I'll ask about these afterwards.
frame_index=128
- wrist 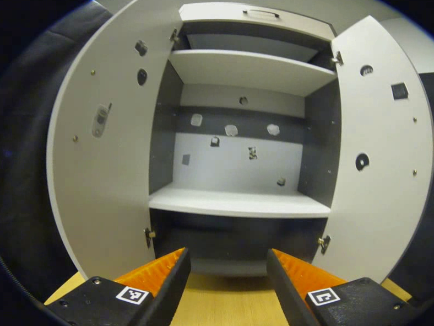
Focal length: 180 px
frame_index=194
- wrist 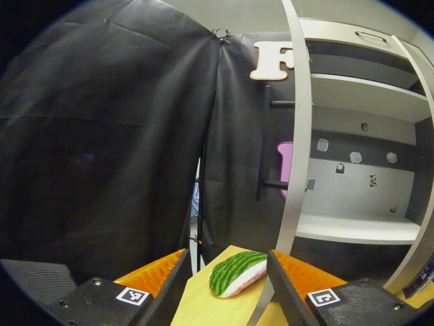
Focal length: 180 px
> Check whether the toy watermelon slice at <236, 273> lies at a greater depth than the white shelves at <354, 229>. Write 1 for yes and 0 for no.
1
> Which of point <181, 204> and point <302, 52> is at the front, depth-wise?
point <302, 52>
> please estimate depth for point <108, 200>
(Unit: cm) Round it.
46
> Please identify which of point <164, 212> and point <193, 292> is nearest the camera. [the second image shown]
point <193, 292>
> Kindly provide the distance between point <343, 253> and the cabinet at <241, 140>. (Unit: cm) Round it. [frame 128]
51
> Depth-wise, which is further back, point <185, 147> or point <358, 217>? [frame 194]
point <185, 147>
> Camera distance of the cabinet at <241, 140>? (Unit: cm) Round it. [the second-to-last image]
62
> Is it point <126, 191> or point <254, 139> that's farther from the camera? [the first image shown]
point <254, 139>
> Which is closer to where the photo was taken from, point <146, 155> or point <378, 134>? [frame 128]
point <378, 134>
